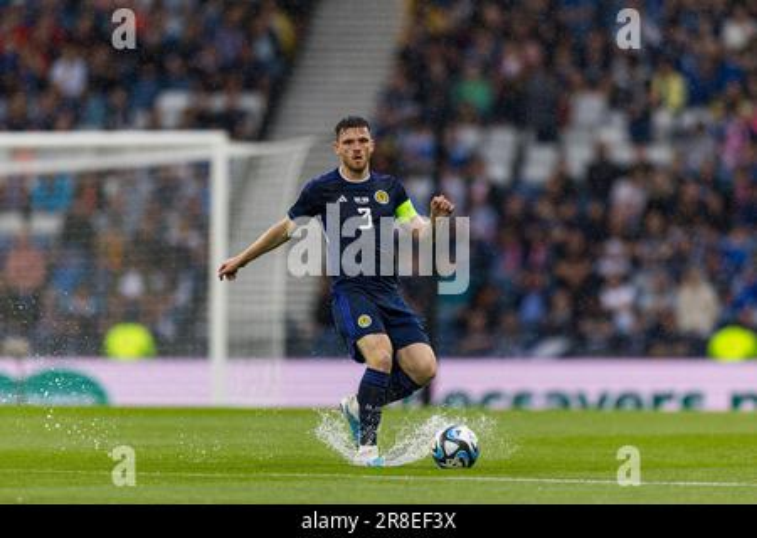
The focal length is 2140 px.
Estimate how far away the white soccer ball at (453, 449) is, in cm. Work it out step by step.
Edges: (431, 447), (479, 447)
Physical span ≈ 29.9 cm
Apparent span = 479 − 431 = 48 px
Depth = focal length × physical span / apparent span = 2140 × 29.9 / 48 = 1333.0 cm
